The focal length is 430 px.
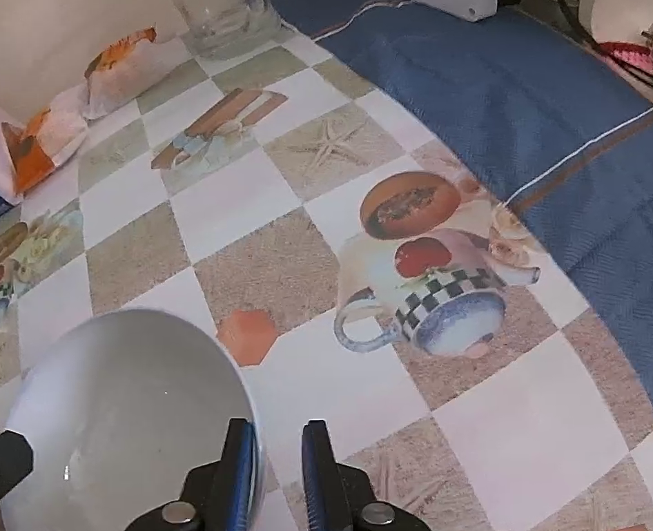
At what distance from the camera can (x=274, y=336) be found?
185 millimetres

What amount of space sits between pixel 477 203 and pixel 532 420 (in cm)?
10.7

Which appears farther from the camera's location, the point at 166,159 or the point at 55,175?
the point at 55,175

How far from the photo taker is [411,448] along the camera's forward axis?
14.8 cm

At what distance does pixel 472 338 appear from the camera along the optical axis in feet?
0.547

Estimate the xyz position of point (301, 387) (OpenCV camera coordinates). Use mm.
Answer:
(-10, 50, 170)

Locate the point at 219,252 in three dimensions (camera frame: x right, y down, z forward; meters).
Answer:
(-0.055, -0.007, 0.217)

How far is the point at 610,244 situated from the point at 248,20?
320mm

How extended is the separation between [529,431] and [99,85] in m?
0.401

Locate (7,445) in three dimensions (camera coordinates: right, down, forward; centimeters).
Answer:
(-11.6, 6.3, 11.2)

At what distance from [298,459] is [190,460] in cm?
4.4

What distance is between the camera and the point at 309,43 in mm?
318

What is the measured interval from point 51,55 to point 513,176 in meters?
0.451

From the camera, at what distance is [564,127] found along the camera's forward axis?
0.219 metres

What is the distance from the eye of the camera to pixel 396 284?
0.187 metres

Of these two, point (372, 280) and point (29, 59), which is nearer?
point (372, 280)

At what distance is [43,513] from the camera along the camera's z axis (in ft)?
0.382

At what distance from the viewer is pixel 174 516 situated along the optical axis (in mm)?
68

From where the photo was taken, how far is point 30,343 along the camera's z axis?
21.5 cm

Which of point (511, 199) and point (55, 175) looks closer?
point (511, 199)

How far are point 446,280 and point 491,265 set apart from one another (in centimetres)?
2.2

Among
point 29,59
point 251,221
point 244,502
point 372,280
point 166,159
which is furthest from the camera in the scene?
point 29,59

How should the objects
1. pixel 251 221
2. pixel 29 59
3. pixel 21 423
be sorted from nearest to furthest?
1. pixel 21 423
2. pixel 251 221
3. pixel 29 59
